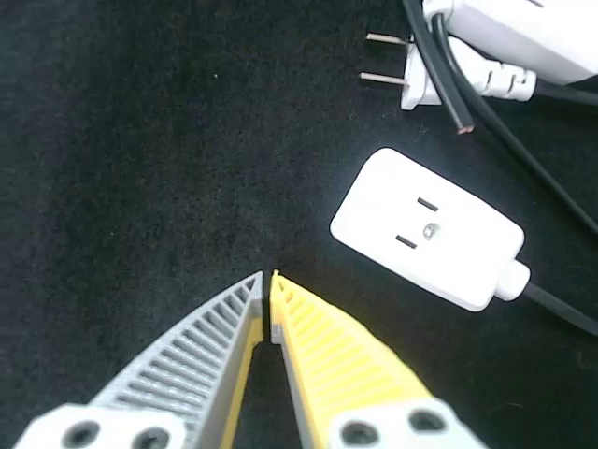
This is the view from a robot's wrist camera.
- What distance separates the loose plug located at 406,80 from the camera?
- Roughly 4.9 inches
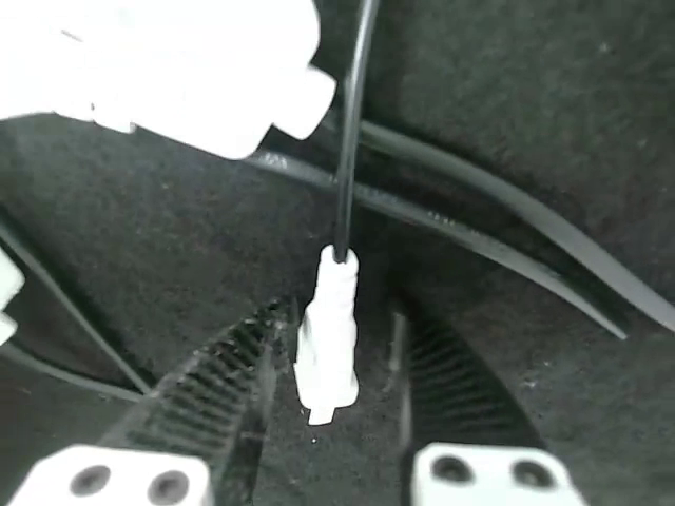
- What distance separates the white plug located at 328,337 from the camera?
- Roughly 4.5 inches
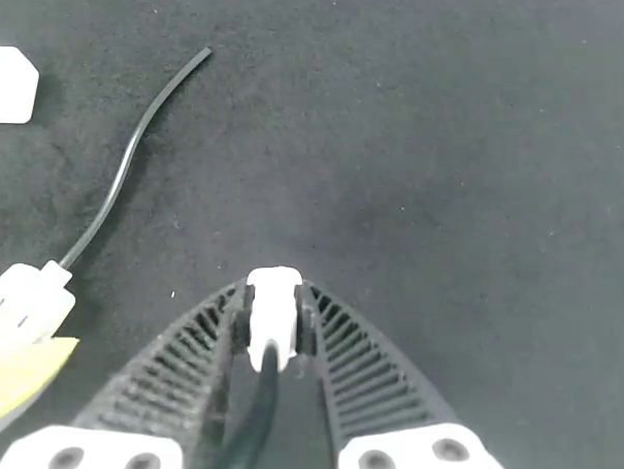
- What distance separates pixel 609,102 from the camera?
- Roughly 10.3 inches
